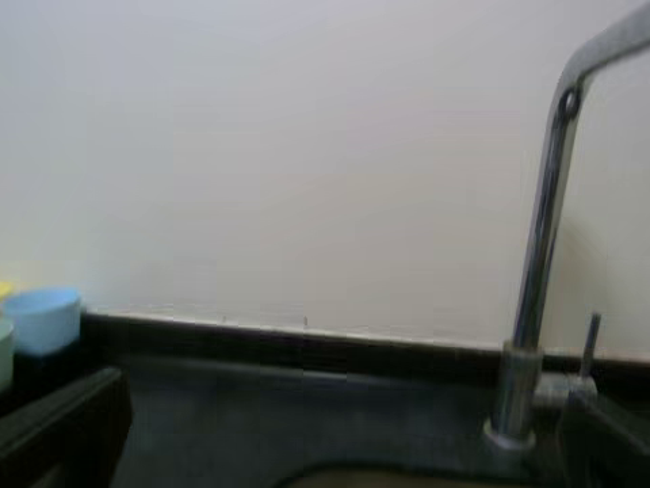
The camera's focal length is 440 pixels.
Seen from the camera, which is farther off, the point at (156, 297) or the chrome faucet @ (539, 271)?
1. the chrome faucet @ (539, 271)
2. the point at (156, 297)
2. the point at (156, 297)
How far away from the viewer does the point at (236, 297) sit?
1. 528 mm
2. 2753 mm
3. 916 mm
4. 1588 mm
1. 528 mm
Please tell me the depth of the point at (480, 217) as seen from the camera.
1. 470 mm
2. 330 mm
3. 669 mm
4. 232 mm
1. 470 mm
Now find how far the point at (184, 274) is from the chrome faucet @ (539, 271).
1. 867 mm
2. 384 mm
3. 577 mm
2. 384 mm
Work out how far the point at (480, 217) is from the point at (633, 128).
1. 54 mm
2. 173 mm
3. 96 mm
2. 173 mm
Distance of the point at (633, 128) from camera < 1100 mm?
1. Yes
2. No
1. Yes
